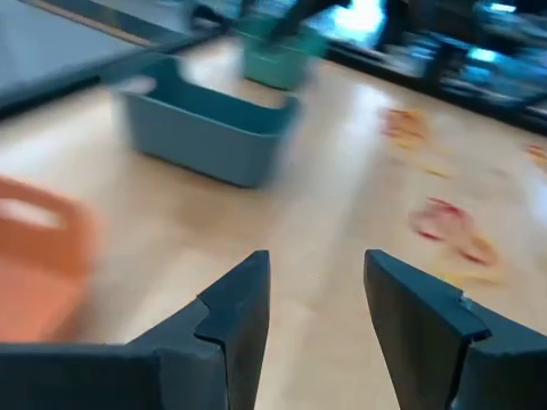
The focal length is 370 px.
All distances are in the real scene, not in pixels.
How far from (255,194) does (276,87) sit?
0.24m

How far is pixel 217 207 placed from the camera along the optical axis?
298 millimetres

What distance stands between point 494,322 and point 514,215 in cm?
39.4

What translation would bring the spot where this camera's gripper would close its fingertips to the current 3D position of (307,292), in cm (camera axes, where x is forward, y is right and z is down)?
(14.2, 1.0, 3.9)

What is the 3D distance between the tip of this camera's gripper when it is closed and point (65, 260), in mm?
156

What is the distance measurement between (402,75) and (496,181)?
11.08 inches

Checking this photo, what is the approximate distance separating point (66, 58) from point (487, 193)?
8.523 ft

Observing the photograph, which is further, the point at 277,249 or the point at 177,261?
the point at 277,249

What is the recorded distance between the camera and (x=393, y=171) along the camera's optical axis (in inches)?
15.90

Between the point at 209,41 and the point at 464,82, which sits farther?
the point at 464,82

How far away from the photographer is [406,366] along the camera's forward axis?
0.08 meters

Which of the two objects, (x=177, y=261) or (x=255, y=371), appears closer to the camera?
(x=255, y=371)

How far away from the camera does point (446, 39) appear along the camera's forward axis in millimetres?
605

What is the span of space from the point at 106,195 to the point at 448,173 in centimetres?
36.5

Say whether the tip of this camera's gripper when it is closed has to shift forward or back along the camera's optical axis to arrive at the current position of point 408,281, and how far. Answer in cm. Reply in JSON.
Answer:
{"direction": "back", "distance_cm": 2.8}

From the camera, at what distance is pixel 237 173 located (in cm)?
31.2

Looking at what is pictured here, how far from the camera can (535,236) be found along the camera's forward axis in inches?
14.38

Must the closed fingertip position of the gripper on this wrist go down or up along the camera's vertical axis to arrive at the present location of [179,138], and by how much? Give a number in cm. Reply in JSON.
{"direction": "up", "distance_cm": 7.4}

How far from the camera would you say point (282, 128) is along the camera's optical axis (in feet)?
1.19

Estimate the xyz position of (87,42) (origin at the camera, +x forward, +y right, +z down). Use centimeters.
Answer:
(256.9, -128.0, -111.7)

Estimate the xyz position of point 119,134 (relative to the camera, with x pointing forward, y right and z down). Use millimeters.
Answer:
(346, -143, -65)

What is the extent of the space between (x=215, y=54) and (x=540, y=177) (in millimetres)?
488

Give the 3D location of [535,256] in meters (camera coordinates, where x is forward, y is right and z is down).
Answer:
(0.338, 0.246, 0.049)

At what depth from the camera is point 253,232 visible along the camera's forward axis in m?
0.28

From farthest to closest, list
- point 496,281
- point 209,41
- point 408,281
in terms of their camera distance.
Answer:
point 209,41 > point 496,281 > point 408,281

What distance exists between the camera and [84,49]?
2.47 meters

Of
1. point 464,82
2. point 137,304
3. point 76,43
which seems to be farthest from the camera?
point 76,43
